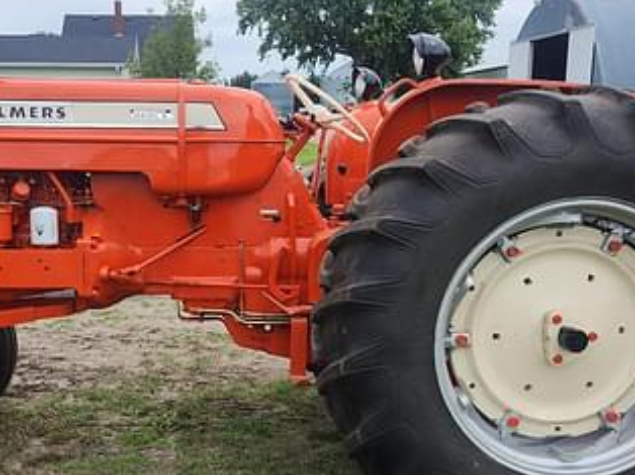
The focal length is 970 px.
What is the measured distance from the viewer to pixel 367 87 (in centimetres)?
523

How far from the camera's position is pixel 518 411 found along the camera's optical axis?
301 cm

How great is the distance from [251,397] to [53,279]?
5.13ft

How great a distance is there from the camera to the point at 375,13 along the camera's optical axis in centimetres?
3523

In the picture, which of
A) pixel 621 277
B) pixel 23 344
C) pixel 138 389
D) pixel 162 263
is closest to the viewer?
pixel 621 277

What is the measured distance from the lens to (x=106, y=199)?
3.56 metres

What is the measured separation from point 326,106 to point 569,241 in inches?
55.2

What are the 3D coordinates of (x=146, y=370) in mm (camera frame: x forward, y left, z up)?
(5266, 947, -738)

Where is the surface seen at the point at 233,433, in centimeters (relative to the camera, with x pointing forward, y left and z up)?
(417, 37, -86)

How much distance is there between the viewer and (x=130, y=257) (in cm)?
358

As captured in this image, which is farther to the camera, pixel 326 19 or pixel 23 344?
pixel 326 19

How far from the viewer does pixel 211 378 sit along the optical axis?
5119 millimetres

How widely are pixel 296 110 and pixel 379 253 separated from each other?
1862 mm

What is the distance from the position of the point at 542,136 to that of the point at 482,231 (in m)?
0.32

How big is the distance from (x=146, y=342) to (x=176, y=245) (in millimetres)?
2487

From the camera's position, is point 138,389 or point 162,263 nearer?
point 162,263

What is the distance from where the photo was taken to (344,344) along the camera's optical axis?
2767 millimetres

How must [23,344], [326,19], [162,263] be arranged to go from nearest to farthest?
[162,263] → [23,344] → [326,19]

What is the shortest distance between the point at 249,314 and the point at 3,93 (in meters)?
1.20

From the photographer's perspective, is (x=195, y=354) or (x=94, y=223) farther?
(x=195, y=354)

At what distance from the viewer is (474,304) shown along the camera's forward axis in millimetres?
2981

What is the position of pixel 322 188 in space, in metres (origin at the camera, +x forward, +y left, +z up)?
(4.42, -0.02, 0.22)

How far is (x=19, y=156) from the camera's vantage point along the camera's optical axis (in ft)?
11.2
